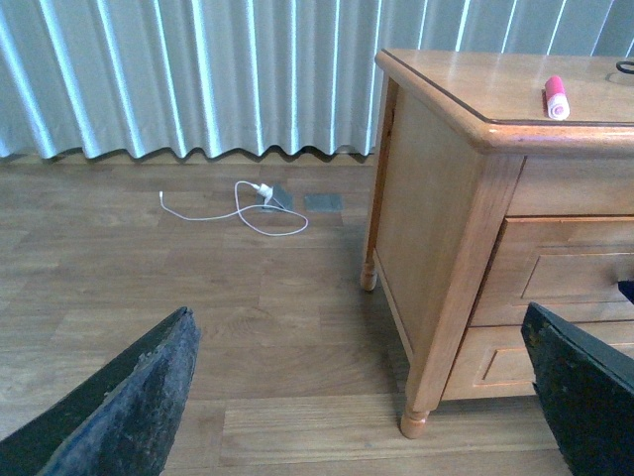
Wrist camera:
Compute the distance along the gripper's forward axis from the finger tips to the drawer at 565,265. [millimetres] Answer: roughly 276 mm
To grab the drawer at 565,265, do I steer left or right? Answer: right
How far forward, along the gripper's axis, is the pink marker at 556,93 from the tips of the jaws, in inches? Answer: roughly 12.0 in
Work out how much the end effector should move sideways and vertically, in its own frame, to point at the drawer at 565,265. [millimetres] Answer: right: 259 mm and down: 165 mm
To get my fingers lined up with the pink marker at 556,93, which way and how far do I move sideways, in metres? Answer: right: 0.212 m
